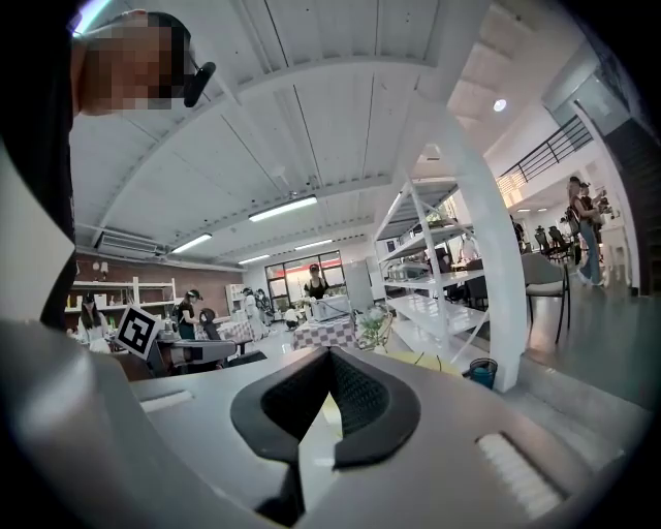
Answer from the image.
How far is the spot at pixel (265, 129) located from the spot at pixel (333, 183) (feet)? 4.8 ft
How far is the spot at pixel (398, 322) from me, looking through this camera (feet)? 9.5 ft
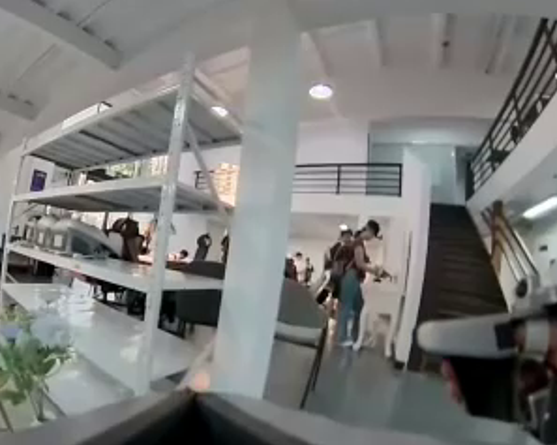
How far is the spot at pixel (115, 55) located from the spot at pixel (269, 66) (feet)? 5.4 ft
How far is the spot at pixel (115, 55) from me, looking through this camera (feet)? 6.9 ft
